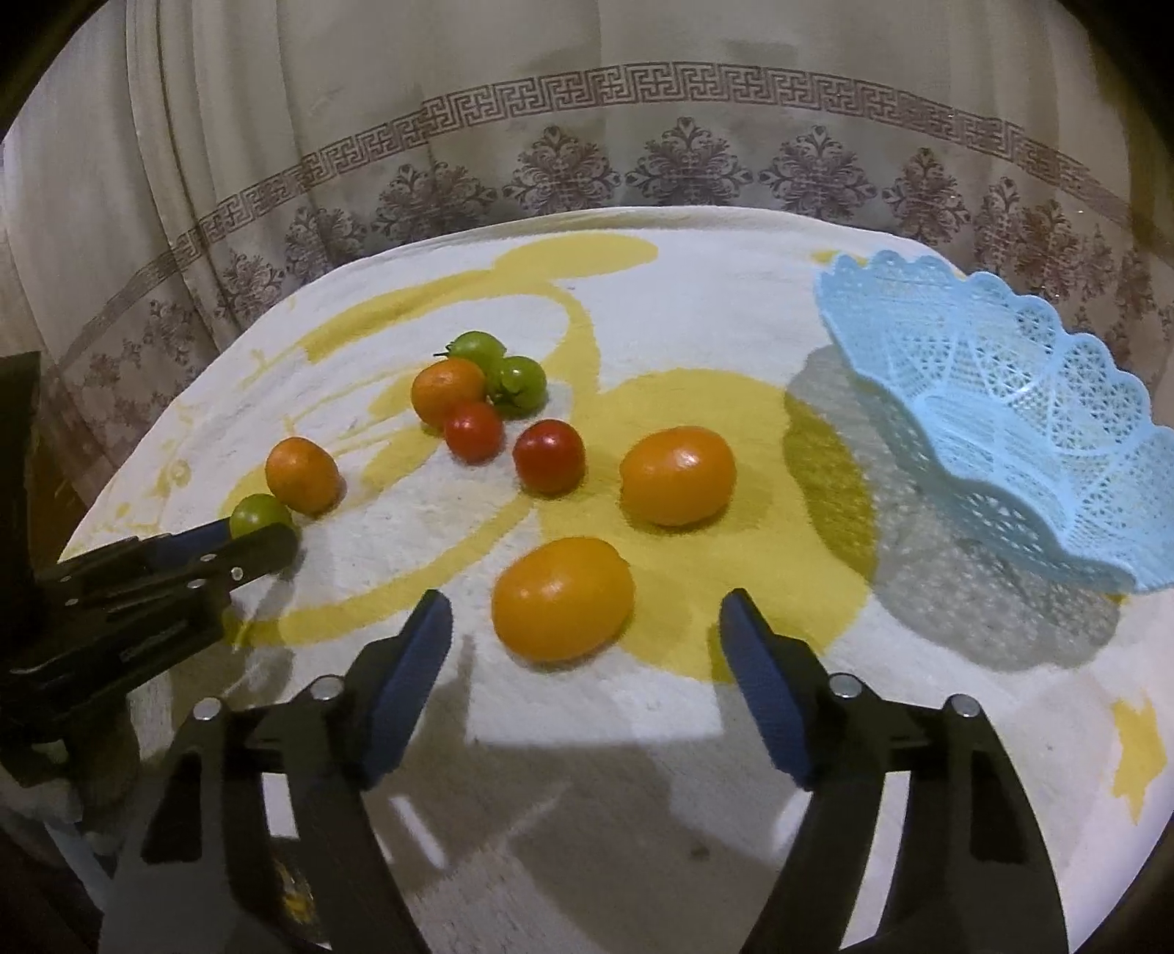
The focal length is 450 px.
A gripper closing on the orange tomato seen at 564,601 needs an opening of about 43 mm.
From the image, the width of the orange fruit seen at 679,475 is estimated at 41 mm.
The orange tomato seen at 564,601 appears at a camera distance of 121 mm.
